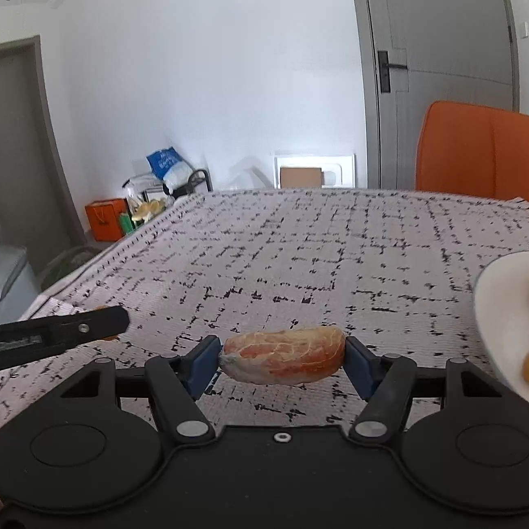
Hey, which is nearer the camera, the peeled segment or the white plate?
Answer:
The peeled segment.
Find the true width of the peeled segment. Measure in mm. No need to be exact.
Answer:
22mm.
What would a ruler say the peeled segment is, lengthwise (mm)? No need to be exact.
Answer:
51mm.
